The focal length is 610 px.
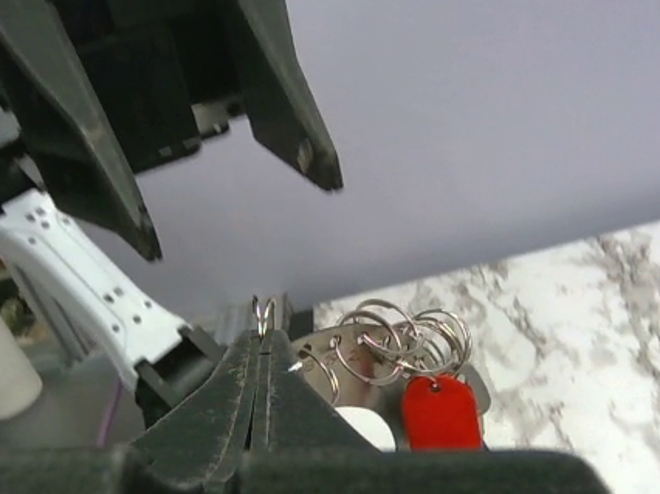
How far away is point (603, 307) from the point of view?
0.625 metres

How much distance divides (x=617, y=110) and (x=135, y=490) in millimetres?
764

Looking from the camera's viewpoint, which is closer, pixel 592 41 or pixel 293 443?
pixel 293 443

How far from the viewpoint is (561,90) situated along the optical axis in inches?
27.26

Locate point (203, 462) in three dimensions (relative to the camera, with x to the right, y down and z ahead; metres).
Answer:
(-0.015, 0.026, 0.072)

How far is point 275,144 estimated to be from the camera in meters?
0.212

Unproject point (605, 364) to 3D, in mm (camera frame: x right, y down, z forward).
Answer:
(245, 106, 557)

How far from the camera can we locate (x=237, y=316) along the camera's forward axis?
2.602 ft

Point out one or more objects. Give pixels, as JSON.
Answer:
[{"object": "red key", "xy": [440, 412]}]

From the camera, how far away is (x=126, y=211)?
160mm

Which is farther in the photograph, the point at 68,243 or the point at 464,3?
the point at 464,3

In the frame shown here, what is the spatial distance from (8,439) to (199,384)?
37.3 cm

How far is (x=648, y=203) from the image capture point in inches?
29.87

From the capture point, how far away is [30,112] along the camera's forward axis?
18.9 centimetres

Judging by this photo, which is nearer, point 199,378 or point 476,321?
point 199,378

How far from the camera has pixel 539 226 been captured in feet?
2.519

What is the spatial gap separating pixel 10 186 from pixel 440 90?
45.3cm

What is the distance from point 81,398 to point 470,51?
1.984 ft
